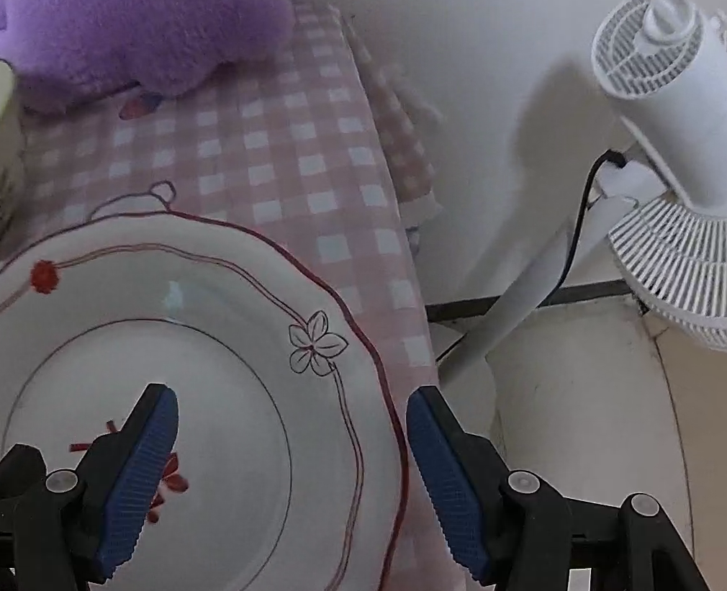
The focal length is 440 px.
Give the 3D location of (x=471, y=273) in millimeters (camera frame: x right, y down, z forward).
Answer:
(189, -36, 754)

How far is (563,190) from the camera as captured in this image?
56.9 centimetres

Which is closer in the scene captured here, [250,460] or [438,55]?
[250,460]

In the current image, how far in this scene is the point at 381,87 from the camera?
1.068ft

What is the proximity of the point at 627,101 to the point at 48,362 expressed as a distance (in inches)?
13.02

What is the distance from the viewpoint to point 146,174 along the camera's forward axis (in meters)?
0.194

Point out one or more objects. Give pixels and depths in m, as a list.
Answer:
- plate (223, 335): 0.149 m

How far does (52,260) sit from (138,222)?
0.038 m

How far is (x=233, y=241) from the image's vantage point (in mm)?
145

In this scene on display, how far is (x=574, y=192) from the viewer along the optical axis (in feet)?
1.897

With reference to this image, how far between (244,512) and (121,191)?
15.8cm

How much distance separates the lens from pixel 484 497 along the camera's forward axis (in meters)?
0.079

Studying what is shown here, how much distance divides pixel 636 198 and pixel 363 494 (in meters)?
0.316

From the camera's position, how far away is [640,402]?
3.015ft

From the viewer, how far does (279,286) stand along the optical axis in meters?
0.140

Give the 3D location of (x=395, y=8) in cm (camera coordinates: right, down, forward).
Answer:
(3.5, -23.0, 30.6)

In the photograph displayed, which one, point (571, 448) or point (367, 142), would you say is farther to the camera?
point (571, 448)

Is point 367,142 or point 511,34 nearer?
point 367,142
